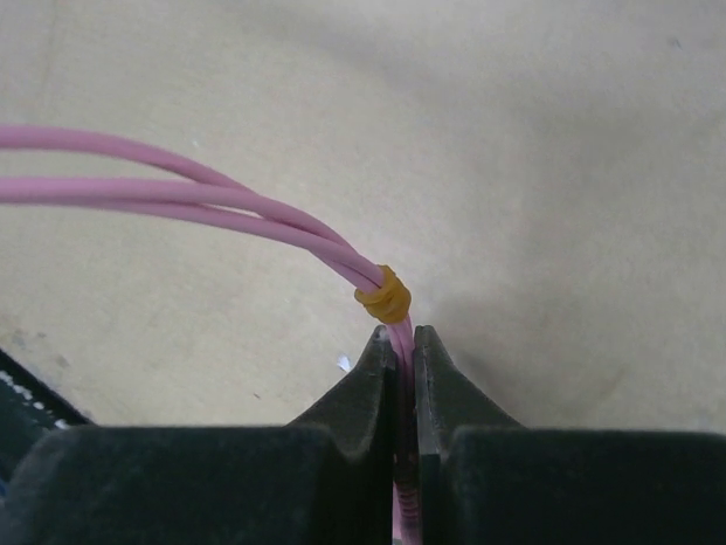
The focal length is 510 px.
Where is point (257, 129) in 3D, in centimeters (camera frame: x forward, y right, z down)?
(19.2, -3.8, -5.3)

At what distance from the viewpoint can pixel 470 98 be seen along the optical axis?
152mm

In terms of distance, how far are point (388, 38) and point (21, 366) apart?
0.258 metres

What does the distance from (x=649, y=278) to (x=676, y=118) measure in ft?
0.140

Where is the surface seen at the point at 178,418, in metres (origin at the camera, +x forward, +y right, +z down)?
(0.227, -0.080, 0.063)

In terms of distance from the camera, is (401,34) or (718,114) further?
(401,34)

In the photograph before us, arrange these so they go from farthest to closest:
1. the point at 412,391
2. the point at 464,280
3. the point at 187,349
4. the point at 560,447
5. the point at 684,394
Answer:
1. the point at 187,349
2. the point at 464,280
3. the point at 684,394
4. the point at 412,391
5. the point at 560,447

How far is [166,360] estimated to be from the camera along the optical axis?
0.227 m

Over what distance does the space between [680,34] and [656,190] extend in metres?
0.040

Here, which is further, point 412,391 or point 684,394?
point 684,394

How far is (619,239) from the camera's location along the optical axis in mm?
135

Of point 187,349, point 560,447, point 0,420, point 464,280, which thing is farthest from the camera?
point 0,420

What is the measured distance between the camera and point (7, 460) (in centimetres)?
28.7

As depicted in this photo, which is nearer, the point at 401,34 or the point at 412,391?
the point at 412,391

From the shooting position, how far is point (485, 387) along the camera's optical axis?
0.515ft

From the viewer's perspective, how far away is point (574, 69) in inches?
5.40

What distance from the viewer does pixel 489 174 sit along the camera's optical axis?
0.496 ft

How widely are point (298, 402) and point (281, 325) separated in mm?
30

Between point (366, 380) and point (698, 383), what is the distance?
0.309 feet

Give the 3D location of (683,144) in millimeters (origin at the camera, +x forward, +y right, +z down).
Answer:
(125, 84, -34)

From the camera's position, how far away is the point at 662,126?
12.7 centimetres

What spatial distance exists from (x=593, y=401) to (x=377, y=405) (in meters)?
0.086

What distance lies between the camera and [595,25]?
0.133 metres
